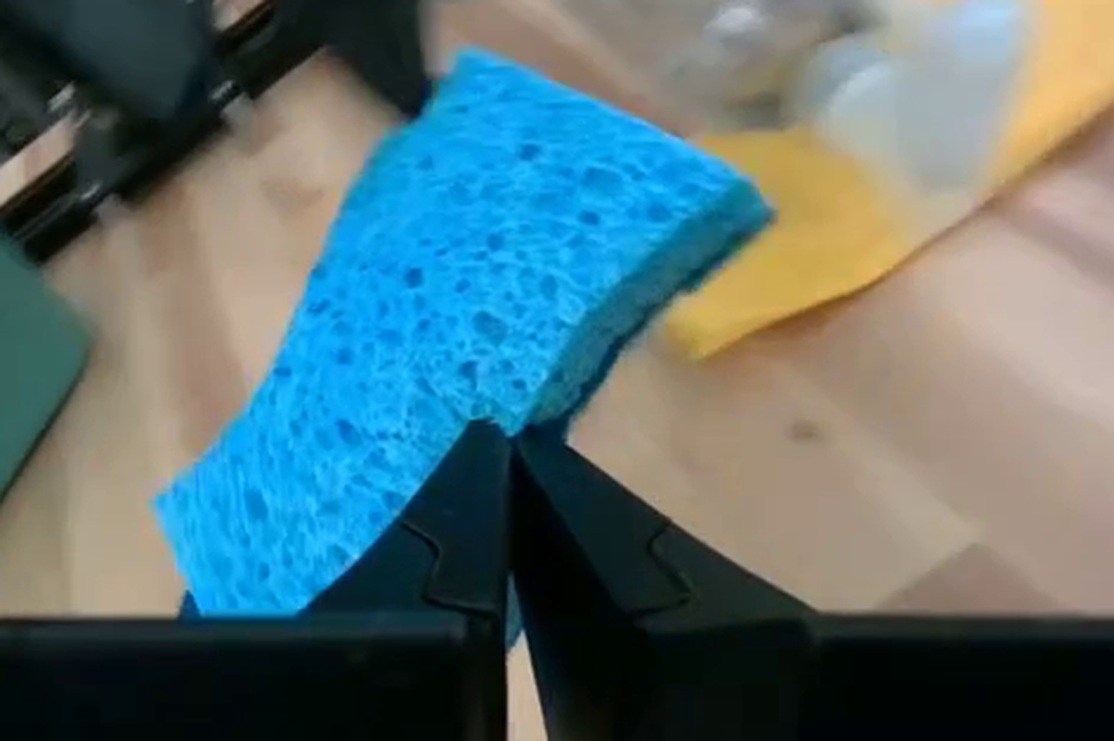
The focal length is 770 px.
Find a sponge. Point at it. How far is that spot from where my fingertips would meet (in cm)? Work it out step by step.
Where the fingertips would meet: at (514, 457), depth ≈ 11.0 cm
Sponge: at (536, 213), depth ≈ 11.5 cm
Forward = object depth - fingertip depth = 11.5 - 11.0 = 0.5 cm
Right of the fingertips ≈ 0.4 cm
Down from the fingertips ≈ -3.5 cm
Straight-line distance = √(forward² + right² + down²) = √(0.5² + 0.4² + (-3.5)²) = 3.6 cm
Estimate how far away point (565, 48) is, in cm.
38.5
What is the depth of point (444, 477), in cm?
8.5
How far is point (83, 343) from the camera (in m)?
0.420
